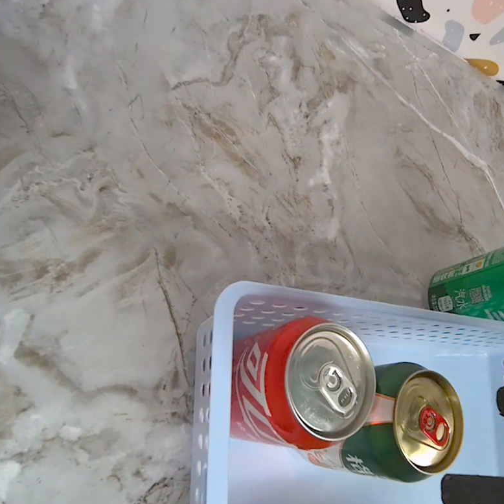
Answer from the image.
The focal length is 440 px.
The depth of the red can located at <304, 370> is 0.212 m.
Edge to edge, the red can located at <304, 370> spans 0.075 m.
